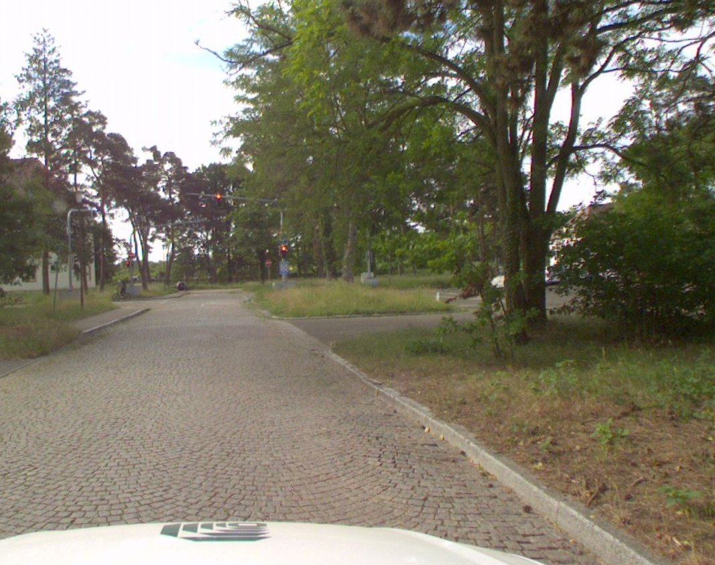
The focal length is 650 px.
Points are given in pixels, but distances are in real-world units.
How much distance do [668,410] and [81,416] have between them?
5667mm

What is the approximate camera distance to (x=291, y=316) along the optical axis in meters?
24.6

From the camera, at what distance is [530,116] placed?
12.2m

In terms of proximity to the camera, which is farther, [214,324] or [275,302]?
[275,302]

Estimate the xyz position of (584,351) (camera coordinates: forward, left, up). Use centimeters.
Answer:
(1107, -326, -104)

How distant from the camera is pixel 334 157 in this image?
1491cm

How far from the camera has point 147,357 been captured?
1219 centimetres

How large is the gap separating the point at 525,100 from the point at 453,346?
183 inches

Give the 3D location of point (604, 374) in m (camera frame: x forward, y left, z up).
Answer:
(7.10, -2.27, -0.89)

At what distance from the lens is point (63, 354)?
535 inches

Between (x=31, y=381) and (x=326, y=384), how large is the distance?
471 cm

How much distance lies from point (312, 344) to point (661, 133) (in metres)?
7.86

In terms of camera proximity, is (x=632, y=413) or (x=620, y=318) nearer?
(x=632, y=413)

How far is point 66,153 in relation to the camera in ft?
170

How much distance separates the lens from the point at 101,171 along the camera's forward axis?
56010 millimetres

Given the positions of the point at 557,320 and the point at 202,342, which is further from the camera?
the point at 202,342

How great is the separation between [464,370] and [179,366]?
4.68 meters

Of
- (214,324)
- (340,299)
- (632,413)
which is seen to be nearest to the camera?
(632,413)

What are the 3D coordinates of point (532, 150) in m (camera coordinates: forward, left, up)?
(13.16, -3.02, 2.42)

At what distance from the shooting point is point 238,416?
7.03 metres

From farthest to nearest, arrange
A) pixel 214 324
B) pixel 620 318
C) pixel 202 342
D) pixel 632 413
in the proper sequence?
pixel 214 324
pixel 202 342
pixel 620 318
pixel 632 413

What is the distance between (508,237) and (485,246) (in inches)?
70.2

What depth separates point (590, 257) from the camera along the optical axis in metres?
13.0
